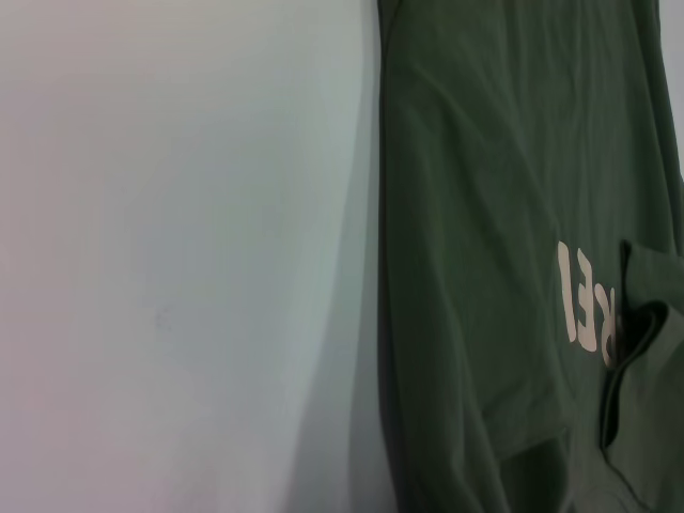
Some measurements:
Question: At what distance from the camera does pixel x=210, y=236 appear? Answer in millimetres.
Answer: 152 mm

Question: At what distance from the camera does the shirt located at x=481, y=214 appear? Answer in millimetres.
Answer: 238 mm

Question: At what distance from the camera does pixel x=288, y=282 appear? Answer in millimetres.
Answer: 171 mm

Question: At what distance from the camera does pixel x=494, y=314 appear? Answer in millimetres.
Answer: 241 mm

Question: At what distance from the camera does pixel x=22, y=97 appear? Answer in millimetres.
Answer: 121 mm

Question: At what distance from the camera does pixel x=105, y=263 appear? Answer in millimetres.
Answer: 130 mm

